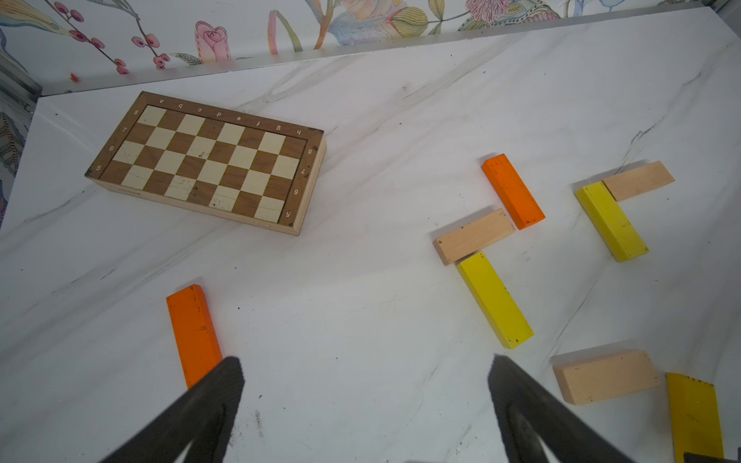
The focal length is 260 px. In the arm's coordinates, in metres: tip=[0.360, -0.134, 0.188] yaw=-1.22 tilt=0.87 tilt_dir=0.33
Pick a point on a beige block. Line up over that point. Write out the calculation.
Beige block: at (621, 373)
Spot straight below the gripper: (362, 353)
Offset right in the picture ~ 0.244 m
Offset up in the picture ~ -0.017 m
Picture right, in the arm's axes = (cos(yaw), sin(yaw)) = (cos(-1.22), sin(-1.22)) = (0.344, -0.939)
Picture up, in the arm's axes = (-sin(yaw), cos(yaw)) = (0.939, 0.344)
Move = offset right * picture right + offset up * picture up = 0.244 * (0.344, -0.939) + (-0.017) * (0.939, 0.344) = (0.068, -0.235) m
New position = tip + move = (0.360, -0.134) + (0.068, -0.235) = (0.428, -0.369) m
Distance to move = sqrt(0.068**2 + (-0.235)**2) = 0.245 m
Already lined up (within 0.02 m)? 0.245 >= 0.02, so no
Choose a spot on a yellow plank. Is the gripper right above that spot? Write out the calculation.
Yellow plank: at (505, 317)
Spot straight below the gripper: (362, 353)
Offset right in the picture ~ 0.142 m
Offset up in the picture ~ 0.030 m
Picture right, in the arm's axes = (cos(yaw), sin(yaw)) = (cos(-1.22), sin(-1.22)) = (0.344, -0.939)
Picture up, in the arm's axes = (-sin(yaw), cos(yaw)) = (0.939, 0.344)
Move = offset right * picture right + offset up * picture up = 0.142 * (0.344, -0.939) + 0.030 * (0.939, 0.344) = (0.077, -0.123) m
New position = tip + move = (0.360, -0.134) + (0.077, -0.123) = (0.437, -0.257) m
Distance to move = sqrt(0.077**2 + (-0.123)**2) = 0.145 m
Lined up (within 0.02 m)? 0.145 >= 0.02, so no
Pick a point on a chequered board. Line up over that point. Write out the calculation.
Chequered board: at (191, 158)
Spot straight below the gripper: (362, 353)
Offset right in the picture ~ -0.196 m
Offset up in the picture ~ 0.190 m
Picture right, in the arm's axes = (cos(yaw), sin(yaw)) = (cos(-1.22), sin(-1.22)) = (0.344, -0.939)
Picture up, in the arm's axes = (-sin(yaw), cos(yaw)) = (0.939, 0.344)
Move = offset right * picture right + offset up * picture up = -0.196 * (0.344, -0.939) + 0.190 * (0.939, 0.344) = (0.111, 0.249) m
New position = tip + move = (0.360, -0.134) + (0.111, 0.249) = (0.471, 0.115) m
Distance to move = sqrt(0.111**2 + 0.249**2) = 0.273 m
Already lined up (within 0.02 m)? 0.273 >= 0.02, so no
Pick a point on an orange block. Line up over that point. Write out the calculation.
Orange block: at (521, 205)
Spot straight below the gripper: (362, 353)
Offset right in the picture ~ 0.183 m
Offset up in the picture ~ 0.147 m
Picture right, in the arm's axes = (cos(yaw), sin(yaw)) = (cos(-1.22), sin(-1.22)) = (0.344, -0.939)
Picture up, in the arm's axes = (-sin(yaw), cos(yaw)) = (0.939, 0.344)
Move = offset right * picture right + offset up * picture up = 0.183 * (0.344, -0.939) + 0.147 * (0.939, 0.344) = (0.201, -0.121) m
New position = tip + move = (0.360, -0.134) + (0.201, -0.121) = (0.561, -0.255) m
Distance to move = sqrt(0.201**2 + (-0.121)**2) = 0.235 m
Already lined up (within 0.02 m)? 0.235 >= 0.02, so no
